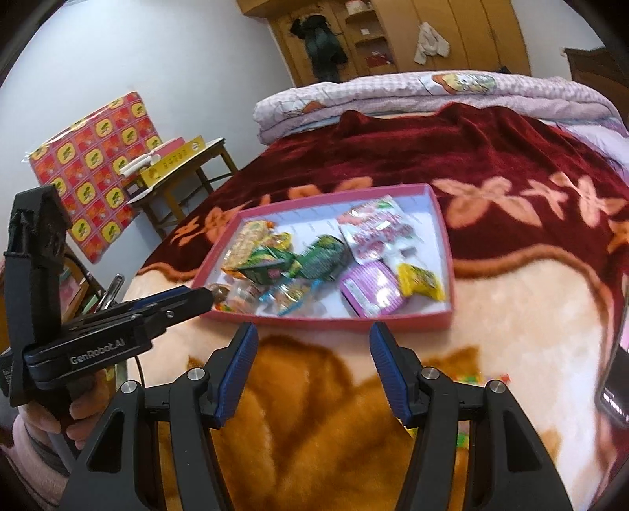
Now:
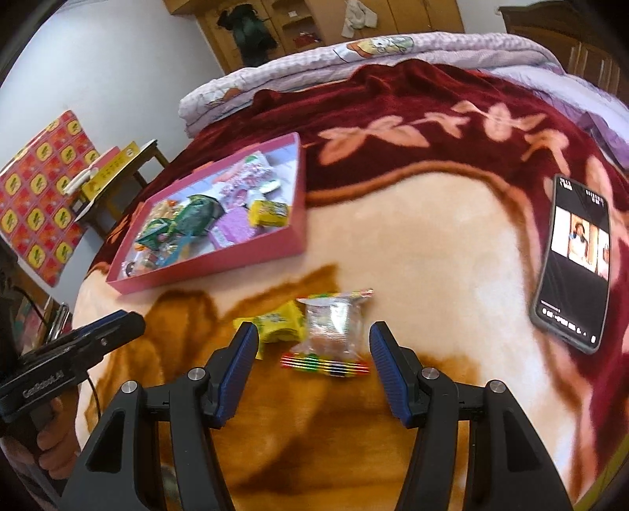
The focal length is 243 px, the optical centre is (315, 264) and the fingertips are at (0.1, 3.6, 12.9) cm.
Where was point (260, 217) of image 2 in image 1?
[415, 287]
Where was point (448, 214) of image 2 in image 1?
[560, 307]
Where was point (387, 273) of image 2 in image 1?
[516, 359]
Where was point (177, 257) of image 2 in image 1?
[300, 306]
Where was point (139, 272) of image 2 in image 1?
[240, 308]
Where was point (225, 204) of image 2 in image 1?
[357, 252]
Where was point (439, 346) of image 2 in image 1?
[541, 421]
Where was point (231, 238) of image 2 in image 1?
[373, 299]
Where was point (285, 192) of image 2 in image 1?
[421, 253]
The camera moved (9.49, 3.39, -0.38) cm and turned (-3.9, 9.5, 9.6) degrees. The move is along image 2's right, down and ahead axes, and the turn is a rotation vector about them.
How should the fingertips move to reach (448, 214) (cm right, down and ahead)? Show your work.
Same point in image 1: (560, 307)
Lens distortion: too large to triangulate
Depth by eye ≈ 17.2 cm
Right of the camera ≈ 10.7 cm
Down from the camera ≈ -4.0 cm
Offset = (right, down, depth) − fingertips = (10.7, -4.0, 17.2) − (0.1, 3.6, 12.9) = (10.6, -7.6, 4.3) cm
Would the fingertips close on that exact spot? no
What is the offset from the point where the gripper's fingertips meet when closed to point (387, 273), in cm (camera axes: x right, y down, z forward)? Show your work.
Same point in image 1: (516, 359)
Lens distortion: too large to triangulate
Depth by eye ≈ 16.2 cm
Right of the camera ≈ 5.0 cm
Down from the camera ≈ 0.6 cm
Offset = (right, down, depth) − fingertips = (5.0, 0.6, 16.2) − (0.1, 3.6, 12.9) = (4.9, -3.0, 3.3) cm
Would the fingertips close on that exact spot? no
